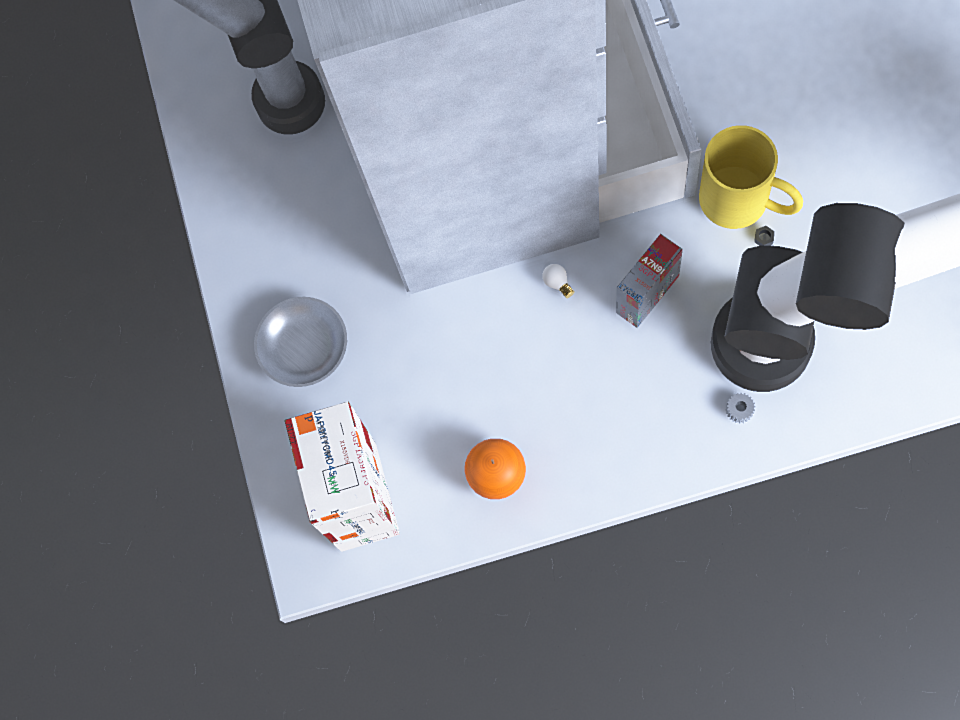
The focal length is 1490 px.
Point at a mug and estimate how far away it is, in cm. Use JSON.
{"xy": [742, 169], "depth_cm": 159.4}
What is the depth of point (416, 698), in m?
2.26
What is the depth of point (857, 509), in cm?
228.8
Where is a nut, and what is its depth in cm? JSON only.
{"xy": [766, 231], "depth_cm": 157.0}
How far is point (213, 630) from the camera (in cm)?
231.8
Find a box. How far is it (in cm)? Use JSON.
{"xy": [341, 477], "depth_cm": 136.4}
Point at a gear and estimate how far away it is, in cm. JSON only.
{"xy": [743, 402], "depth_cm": 151.3}
